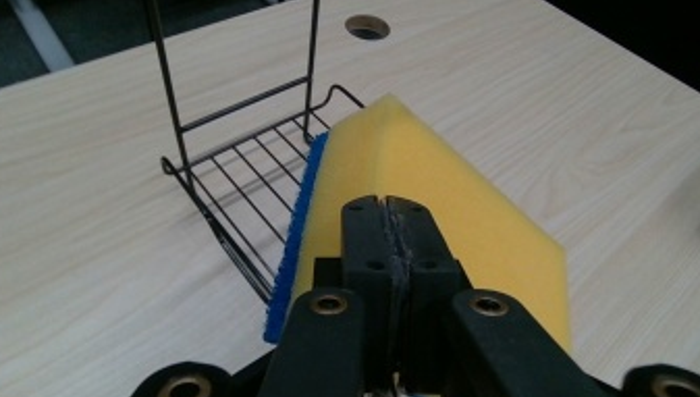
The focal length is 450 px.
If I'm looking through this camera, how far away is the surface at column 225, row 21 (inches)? 18.5 inches
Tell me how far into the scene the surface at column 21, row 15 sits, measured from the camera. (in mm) 1310 millimetres
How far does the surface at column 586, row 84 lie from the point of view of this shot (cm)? 49.1 centimetres
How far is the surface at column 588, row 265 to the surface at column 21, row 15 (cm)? 161.5 centimetres
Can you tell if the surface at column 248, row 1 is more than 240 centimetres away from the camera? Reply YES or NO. NO
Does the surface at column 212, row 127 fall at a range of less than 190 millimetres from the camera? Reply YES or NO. NO
